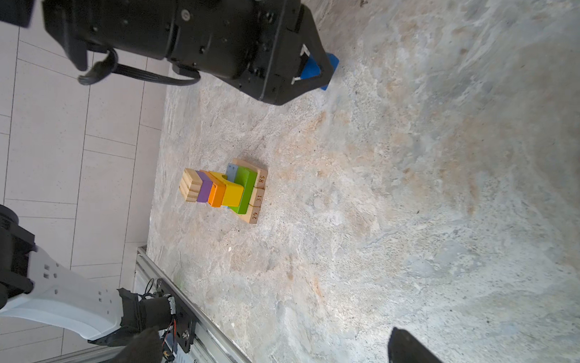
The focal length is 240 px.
The distance from the camera to the spot at pixel (23, 146) is 53.8 centimetres.
From the camera's viewpoint, the farther of the tower at pixel (224, 189) and the spot at pixel (520, 48) is the tower at pixel (224, 189).
Between the spot at pixel (560, 151) and the spot at pixel (500, 53), the one that comes first in depth is the spot at pixel (560, 151).
By my estimate, the spot at pixel (148, 40) is 14.7 centimetres from the camera.
Between the spot at pixel (73, 249) and the spot at pixel (50, 267), the one that comes first in depth is the spot at pixel (50, 267).
Measured point to point, the spot at pixel (23, 146) and the spot at pixel (148, 40) are 67.2 centimetres apart.
